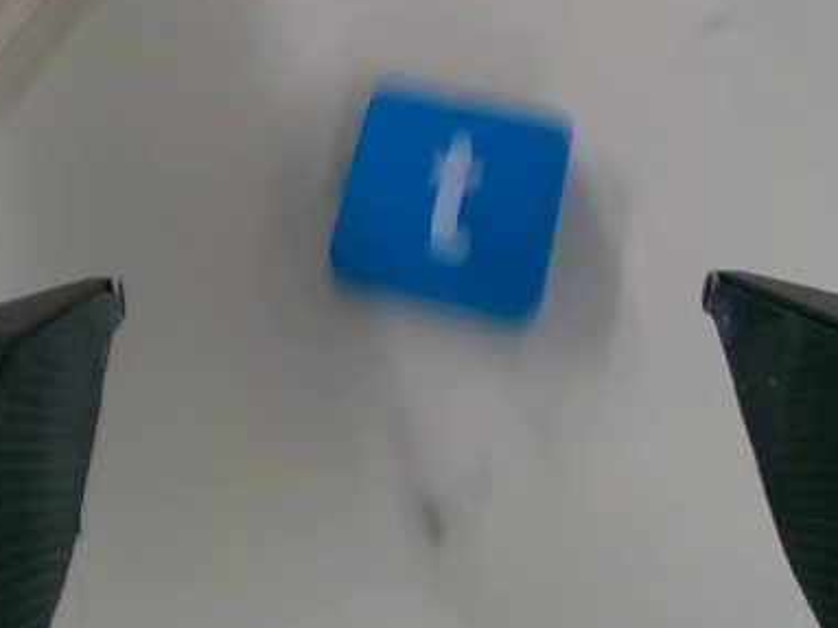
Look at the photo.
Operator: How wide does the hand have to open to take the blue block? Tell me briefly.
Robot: 0.03 m, roughly.
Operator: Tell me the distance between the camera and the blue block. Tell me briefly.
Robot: It's 0.14 m away.
